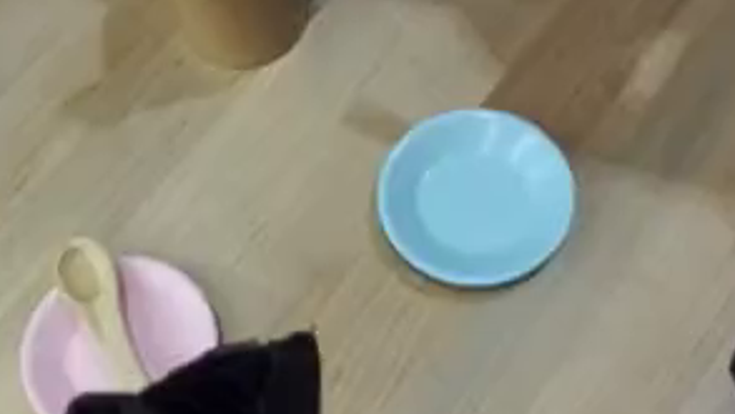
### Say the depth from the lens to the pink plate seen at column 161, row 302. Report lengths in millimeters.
Around 366 millimeters.

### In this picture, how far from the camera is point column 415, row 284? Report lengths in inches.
Around 14.7 inches.

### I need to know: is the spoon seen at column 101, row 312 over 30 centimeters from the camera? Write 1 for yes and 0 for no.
1

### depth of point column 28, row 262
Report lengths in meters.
Around 0.384 meters.

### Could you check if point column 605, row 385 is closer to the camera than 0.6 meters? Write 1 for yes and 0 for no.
1

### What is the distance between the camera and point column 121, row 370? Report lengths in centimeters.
Around 34.8 centimeters.

